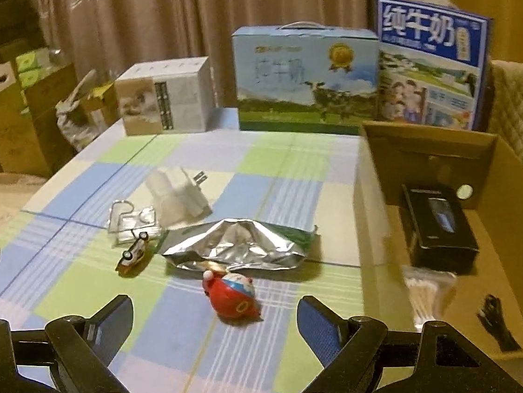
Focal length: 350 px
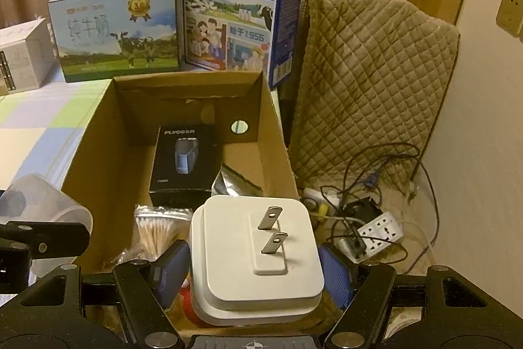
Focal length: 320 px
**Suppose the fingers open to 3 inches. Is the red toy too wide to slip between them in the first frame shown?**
Nope.

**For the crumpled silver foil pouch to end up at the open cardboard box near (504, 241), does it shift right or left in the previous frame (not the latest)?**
Right.

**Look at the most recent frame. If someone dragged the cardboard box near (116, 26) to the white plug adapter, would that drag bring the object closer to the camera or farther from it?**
Closer.

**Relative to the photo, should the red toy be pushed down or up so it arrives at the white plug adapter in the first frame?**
Up.

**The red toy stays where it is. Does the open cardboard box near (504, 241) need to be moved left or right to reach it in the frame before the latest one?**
Left.

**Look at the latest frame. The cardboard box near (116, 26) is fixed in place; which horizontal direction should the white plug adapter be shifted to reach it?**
Left.

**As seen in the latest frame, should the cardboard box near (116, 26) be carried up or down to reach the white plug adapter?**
Down.

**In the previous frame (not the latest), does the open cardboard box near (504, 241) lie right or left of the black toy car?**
Right.

